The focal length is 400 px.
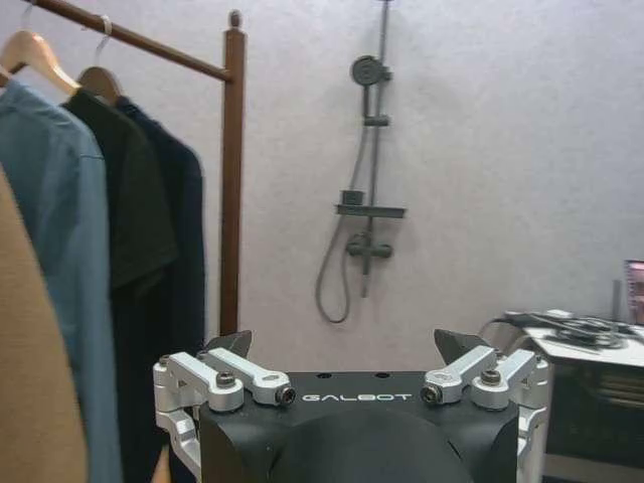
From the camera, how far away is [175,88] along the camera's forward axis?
72.90 inches

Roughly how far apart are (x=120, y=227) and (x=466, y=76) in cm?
151.7

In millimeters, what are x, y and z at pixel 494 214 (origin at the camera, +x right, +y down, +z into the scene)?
(698, -131, 1616)

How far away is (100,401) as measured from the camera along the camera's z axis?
1.550 feet

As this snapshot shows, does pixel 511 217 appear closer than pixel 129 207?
No

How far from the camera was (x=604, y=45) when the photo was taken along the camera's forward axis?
4.875ft

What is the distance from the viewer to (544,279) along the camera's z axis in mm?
1599

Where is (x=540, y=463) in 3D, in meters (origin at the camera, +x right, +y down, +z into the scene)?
(0.762, 0.759, 1.380)

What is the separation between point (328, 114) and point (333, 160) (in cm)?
20.0

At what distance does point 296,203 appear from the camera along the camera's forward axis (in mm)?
1780

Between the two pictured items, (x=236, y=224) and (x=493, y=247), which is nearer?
(x=236, y=224)

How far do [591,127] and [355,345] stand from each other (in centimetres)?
129.3

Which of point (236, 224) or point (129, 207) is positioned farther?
point (236, 224)

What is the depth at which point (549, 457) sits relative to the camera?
145.6 centimetres

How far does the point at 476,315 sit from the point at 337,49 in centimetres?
126.9

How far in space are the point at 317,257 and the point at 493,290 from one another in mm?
756

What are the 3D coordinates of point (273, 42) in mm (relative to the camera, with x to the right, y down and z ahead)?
(-221, -899, 1740)

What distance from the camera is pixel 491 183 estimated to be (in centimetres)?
160.8

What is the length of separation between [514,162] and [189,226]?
142.0 cm

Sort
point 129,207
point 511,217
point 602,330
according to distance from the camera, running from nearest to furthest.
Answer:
point 129,207, point 602,330, point 511,217

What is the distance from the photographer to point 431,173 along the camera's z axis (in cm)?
165.2

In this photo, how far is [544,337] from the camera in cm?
125.6

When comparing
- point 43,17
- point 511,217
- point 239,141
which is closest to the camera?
point 239,141
